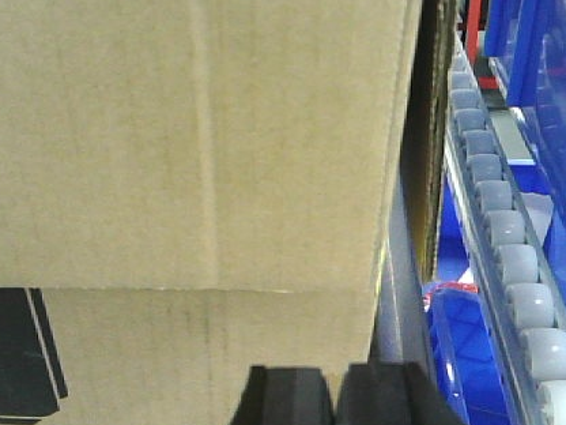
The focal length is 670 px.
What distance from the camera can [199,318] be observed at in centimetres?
24.2

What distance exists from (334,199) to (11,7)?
0.311ft

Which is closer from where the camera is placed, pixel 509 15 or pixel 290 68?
pixel 290 68

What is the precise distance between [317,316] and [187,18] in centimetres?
11.6

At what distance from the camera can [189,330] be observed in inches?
9.68

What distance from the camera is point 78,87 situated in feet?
0.575

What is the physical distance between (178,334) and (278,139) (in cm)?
10.0

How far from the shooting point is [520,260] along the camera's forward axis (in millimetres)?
436

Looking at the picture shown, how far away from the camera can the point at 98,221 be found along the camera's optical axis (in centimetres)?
19.8

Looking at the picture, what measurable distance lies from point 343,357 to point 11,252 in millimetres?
120

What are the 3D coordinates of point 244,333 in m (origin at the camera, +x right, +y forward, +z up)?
(-0.014, 0.244, -0.044)

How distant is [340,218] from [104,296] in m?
0.092

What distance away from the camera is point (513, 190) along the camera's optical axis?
504mm

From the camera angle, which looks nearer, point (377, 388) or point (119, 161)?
point (377, 388)

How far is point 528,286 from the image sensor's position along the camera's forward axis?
1.367 ft

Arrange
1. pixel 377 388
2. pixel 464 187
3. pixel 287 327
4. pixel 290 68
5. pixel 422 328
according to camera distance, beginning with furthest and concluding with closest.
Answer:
pixel 464 187, pixel 422 328, pixel 287 327, pixel 290 68, pixel 377 388

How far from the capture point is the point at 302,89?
0.571 feet

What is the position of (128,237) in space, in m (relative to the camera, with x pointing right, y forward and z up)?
(-0.046, 0.202, -0.007)

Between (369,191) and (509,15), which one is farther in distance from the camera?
(509,15)

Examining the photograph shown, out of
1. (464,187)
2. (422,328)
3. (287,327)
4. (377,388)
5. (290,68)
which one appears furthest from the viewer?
(464,187)

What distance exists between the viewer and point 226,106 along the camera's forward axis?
176mm

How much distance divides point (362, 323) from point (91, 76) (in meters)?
0.122

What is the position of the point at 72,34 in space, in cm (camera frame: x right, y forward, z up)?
(-5.1, 16.8, 4.3)
